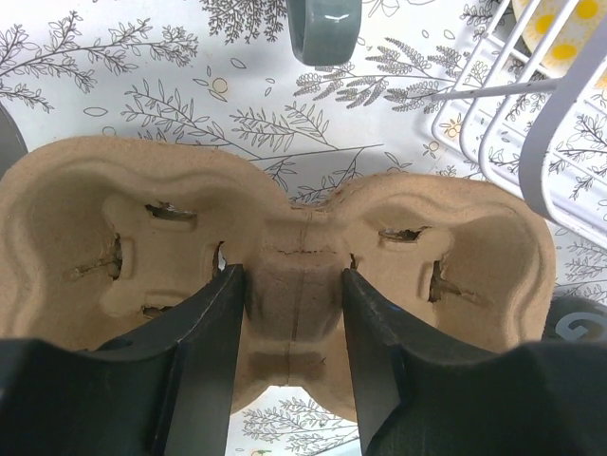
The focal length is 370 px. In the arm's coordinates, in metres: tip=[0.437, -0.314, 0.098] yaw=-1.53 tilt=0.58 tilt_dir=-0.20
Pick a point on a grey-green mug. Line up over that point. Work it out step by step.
Grey-green mug: pixel (323, 26)
Where the gripper would land: (292, 276)
Error right in the image ≈ 0.003 m
Error up in the image ≈ 0.085 m
Image right, in the arm's axes = (cos(yaw), sin(yaw)) = (cos(-1.53), sin(-1.53)) = (0.041, -0.999)
Image up, in the arm's axes = (-sin(yaw), cos(yaw)) = (0.999, 0.041)
Move = error right × image right + error up × image up = 0.003 × (0.041, -0.999) + 0.085 × (0.999, 0.041) = (0.085, 0.000) m
Goal = tip + move = (0.437, -0.314) + (0.085, 0.000) = (0.522, -0.314) m
Length of the move = √(0.085² + 0.000²) = 0.085 m
Lined up before the move (within 0.02 m)? 0.085 ≥ 0.02, so no
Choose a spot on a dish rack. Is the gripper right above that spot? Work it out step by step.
Dish rack: pixel (532, 135)
Where the gripper would land: (292, 276)
Error right in the image ≈ 0.060 m
Error up in the image ≈ 0.058 m
Image right, in the arm's axes = (cos(yaw), sin(yaw)) = (cos(-1.53), sin(-1.53)) = (0.041, -0.999)
Image up, in the arm's axes = (-sin(yaw), cos(yaw)) = (0.999, 0.041)
Move = error right × image right + error up × image up = 0.060 × (0.041, -0.999) + 0.058 × (0.999, 0.041) = (0.060, -0.058) m
Goal = tip + move = (0.437, -0.314) + (0.060, -0.058) = (0.497, -0.372) m
Length of the move = √(0.060² + (-0.058)²) = 0.083 m
Lined up (within 0.02 m)? 0.083 ≥ 0.02, so no
